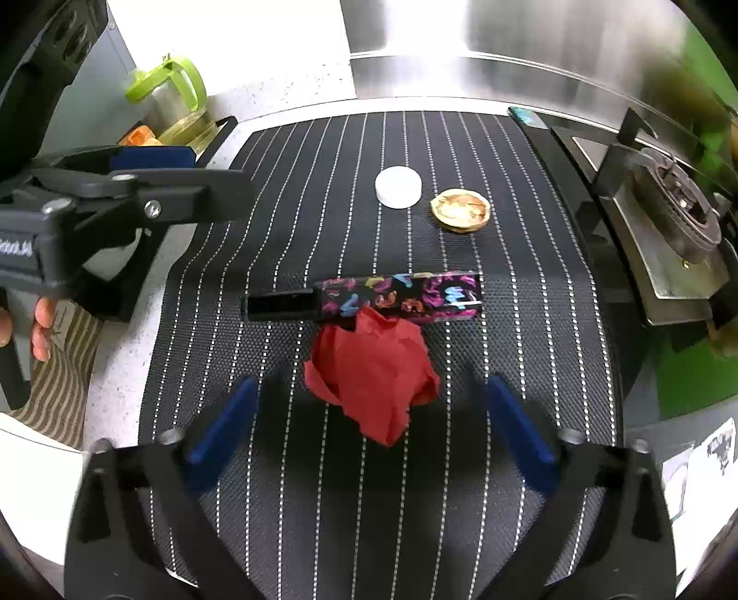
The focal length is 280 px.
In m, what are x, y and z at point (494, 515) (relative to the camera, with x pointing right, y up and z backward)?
(0.061, -0.105, -0.098)

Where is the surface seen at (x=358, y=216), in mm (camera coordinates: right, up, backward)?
(-8, 56, -189)

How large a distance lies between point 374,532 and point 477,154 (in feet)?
0.901

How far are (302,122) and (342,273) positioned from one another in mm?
222

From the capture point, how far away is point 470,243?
16.7 cm

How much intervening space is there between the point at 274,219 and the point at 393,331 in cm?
14.4

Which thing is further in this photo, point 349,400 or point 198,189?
point 349,400

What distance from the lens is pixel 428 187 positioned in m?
0.195

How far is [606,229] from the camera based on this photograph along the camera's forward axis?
6.11 inches

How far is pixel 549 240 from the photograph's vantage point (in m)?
0.162

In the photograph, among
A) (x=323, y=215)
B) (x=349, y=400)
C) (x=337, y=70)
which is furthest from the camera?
(x=337, y=70)

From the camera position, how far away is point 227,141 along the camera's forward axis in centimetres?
28.8

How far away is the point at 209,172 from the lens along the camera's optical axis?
7.4cm

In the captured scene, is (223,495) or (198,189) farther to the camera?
(223,495)

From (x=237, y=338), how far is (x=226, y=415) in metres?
0.085

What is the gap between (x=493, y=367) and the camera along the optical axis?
13.2 centimetres

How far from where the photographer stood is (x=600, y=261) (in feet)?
0.478

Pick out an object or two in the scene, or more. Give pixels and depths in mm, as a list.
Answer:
- crumpled red paper [372, 373]: 93 mm
- patterned wrapper [401, 296]: 131 mm
- brown shell-like scrap [460, 210]: 164 mm
- striped black mat [294, 193]: 210 mm
